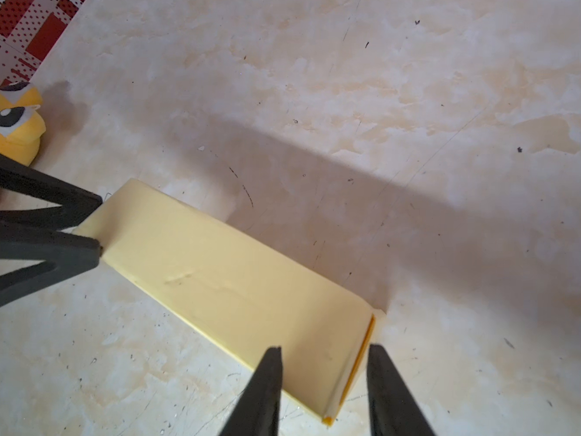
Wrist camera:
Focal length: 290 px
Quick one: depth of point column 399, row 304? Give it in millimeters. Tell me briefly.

From the lens, point column 399, row 304 is about 205 mm away.

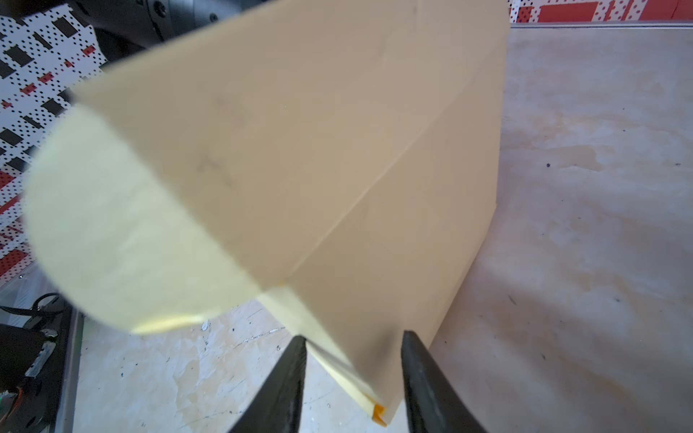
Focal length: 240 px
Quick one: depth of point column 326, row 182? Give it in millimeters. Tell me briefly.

From the lens, point column 326, row 182 is about 62 mm away.

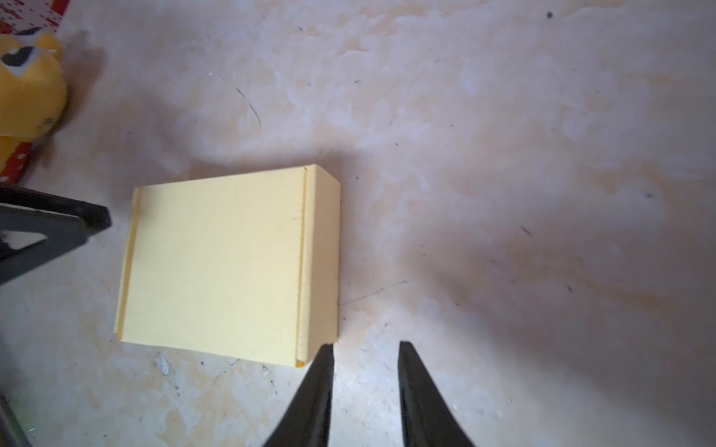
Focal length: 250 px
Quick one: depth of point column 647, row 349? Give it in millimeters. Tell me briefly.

From the lens, point column 647, row 349 is about 121 mm away.

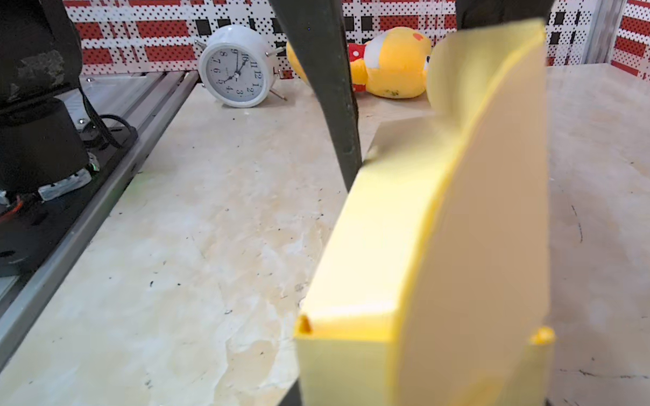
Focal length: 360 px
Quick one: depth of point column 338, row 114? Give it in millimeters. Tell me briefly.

From the lens, point column 338, row 114 is about 122 mm away.

